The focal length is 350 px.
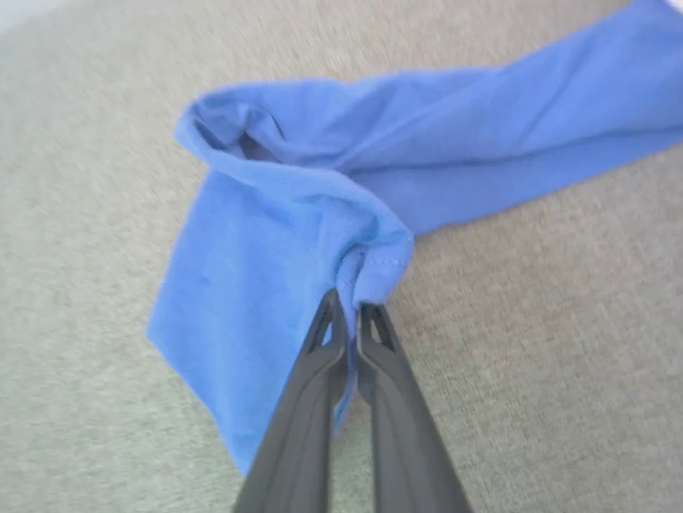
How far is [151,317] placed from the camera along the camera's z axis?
141 mm

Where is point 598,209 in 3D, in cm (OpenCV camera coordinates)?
(9.7, -1.8, 12.5)

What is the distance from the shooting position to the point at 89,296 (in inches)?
6.09

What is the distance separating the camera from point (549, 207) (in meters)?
0.129

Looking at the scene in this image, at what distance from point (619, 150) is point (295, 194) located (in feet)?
0.413

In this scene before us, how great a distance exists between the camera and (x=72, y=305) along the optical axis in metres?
0.155

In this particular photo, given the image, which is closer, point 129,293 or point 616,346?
point 616,346

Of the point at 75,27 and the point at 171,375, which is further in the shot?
the point at 75,27

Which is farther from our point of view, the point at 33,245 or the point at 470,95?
the point at 33,245

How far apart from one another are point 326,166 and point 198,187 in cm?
6.0

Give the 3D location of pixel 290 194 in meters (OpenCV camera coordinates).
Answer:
(-0.018, -0.022, 0.124)

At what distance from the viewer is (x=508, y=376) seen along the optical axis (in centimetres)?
11.9

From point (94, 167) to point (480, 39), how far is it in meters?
0.194

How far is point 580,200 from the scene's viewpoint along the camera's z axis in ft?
0.418

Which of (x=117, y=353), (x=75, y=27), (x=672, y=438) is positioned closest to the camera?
(x=672, y=438)

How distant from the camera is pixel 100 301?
0.501 feet

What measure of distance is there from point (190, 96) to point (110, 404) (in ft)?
0.467

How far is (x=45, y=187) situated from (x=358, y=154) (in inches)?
6.28

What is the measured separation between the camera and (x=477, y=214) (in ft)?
0.429

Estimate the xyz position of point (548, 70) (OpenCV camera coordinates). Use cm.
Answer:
(7.5, -6.8, 11.9)

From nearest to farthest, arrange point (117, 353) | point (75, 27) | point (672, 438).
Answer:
point (672, 438) → point (117, 353) → point (75, 27)

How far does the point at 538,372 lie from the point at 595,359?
0.067 ft

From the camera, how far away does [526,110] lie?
0.122 meters
